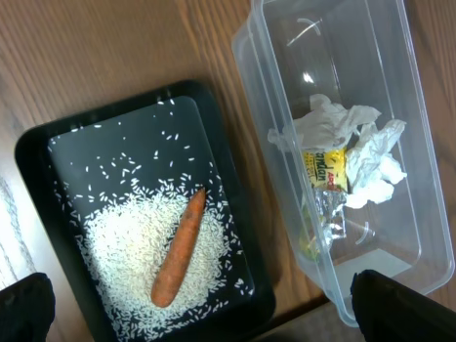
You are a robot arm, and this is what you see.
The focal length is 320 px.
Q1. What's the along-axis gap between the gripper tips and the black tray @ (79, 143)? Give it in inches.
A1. About 9.1 inches along the axis.

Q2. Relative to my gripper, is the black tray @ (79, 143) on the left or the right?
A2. Hmm, left.

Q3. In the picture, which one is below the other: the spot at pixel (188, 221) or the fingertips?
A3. The fingertips appear below the spot at pixel (188, 221) in the picture.

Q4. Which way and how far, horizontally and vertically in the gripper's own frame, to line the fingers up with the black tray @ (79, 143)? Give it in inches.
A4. Move the gripper 4.8 inches left and 1.5 inches down.

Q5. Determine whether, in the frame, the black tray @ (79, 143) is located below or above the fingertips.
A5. In the frame, the black tray @ (79, 143) is above the fingertips.

